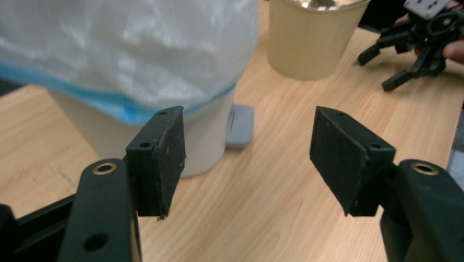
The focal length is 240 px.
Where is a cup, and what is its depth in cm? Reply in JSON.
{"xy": [313, 24], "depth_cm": 34.9}
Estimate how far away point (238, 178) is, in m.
0.294
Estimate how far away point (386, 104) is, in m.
0.388
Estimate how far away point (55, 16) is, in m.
0.132
